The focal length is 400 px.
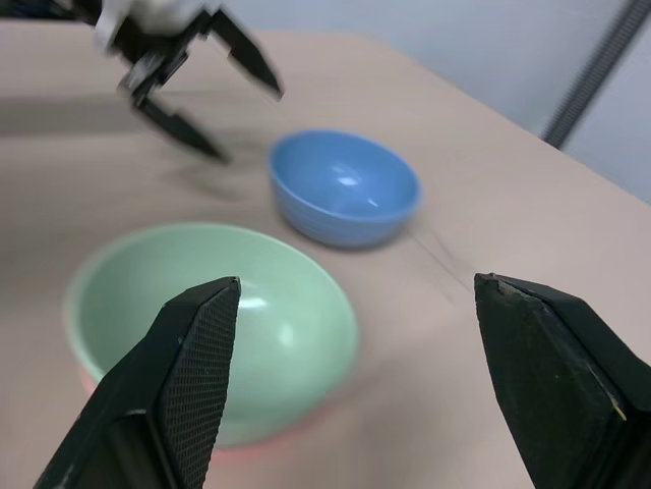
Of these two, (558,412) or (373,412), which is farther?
(373,412)

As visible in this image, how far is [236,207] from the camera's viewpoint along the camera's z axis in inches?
13.46

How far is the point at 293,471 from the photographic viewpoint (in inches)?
7.82

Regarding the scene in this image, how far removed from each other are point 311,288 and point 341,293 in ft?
0.066

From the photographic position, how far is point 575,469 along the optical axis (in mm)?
62

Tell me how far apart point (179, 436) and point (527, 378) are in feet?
0.205

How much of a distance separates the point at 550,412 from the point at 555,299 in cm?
2.1

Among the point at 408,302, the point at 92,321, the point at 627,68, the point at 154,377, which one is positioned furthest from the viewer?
the point at 627,68

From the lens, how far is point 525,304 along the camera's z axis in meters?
0.076

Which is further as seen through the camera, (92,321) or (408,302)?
(408,302)

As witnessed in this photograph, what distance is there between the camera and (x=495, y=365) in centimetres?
9.0

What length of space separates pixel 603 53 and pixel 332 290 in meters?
0.851

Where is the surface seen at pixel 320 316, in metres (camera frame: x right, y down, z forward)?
(0.000, 0.042, 0.237)

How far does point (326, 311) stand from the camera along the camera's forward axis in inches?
9.27

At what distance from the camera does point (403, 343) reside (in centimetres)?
27.5

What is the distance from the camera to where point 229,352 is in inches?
3.61

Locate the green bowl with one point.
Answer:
(275, 336)

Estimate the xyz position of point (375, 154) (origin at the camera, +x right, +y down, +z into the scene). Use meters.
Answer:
(0.051, -0.083, 0.371)
